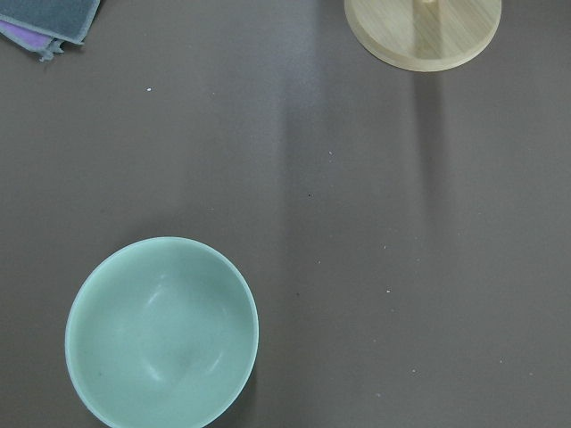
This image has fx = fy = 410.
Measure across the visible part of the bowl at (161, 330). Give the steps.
Actual span ≈ 13.5 cm
Opposite edges: (65, 332), (258, 332)
Span in the image = 258 - 65 = 193 px
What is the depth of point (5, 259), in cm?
35.7
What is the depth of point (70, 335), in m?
0.288
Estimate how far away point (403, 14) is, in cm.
39.1
